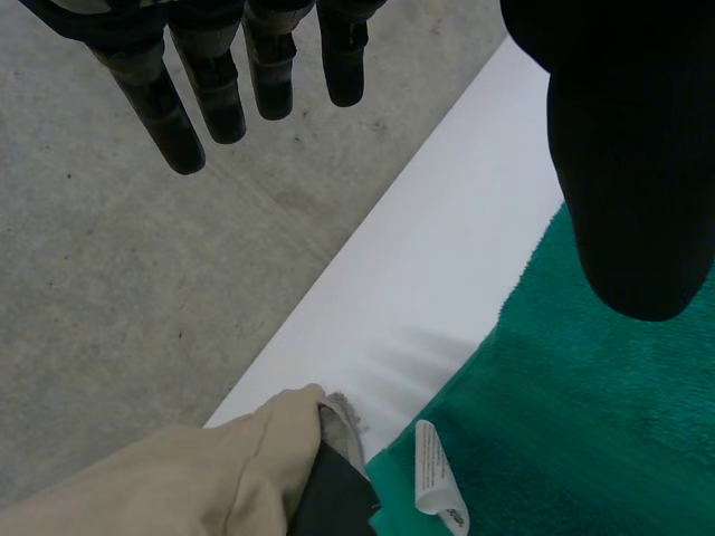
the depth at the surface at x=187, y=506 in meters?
0.222 m
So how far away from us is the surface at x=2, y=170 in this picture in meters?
0.478 m
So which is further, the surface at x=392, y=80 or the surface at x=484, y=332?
The surface at x=392, y=80
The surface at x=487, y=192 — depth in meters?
0.429 m
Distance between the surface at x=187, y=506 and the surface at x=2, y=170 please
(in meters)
0.459 m
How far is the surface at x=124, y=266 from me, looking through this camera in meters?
0.535 m
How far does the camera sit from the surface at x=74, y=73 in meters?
0.503 m
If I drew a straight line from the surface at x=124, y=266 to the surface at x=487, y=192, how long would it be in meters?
0.432 m
